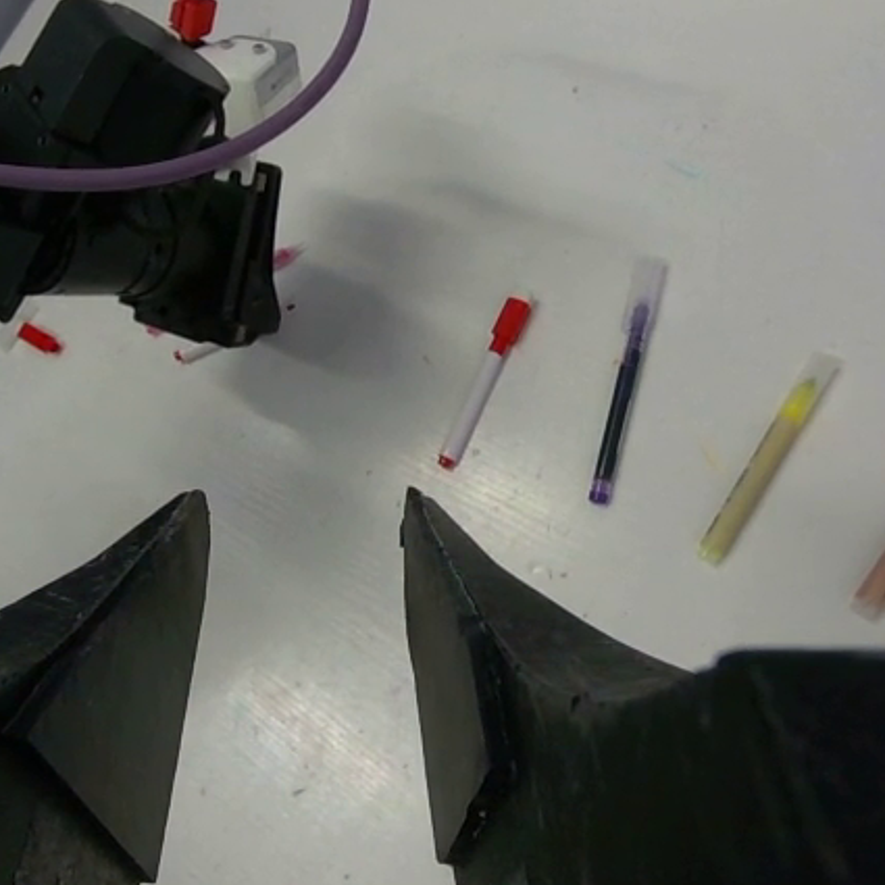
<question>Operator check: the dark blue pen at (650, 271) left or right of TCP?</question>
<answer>right</answer>
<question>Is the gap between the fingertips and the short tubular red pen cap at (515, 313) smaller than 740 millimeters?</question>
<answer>yes</answer>
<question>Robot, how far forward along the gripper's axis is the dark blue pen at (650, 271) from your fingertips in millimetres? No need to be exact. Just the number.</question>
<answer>274</answer>
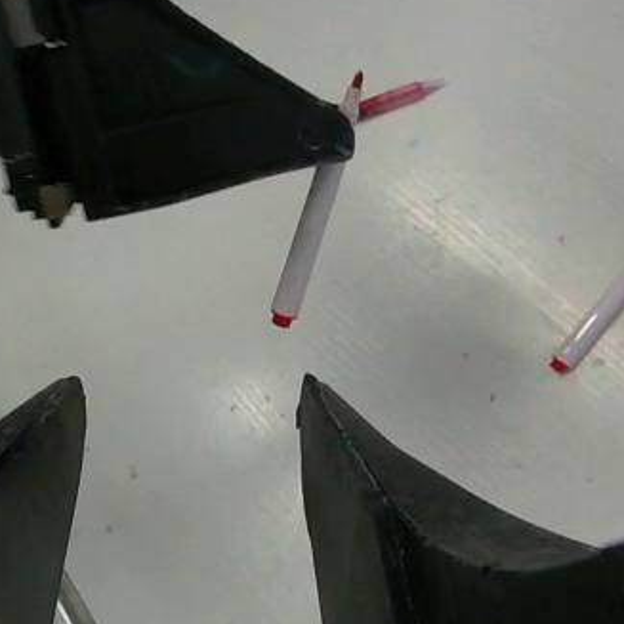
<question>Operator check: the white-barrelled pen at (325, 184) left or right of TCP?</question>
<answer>right</answer>
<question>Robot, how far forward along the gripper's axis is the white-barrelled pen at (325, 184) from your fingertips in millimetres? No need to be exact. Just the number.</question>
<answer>103</answer>
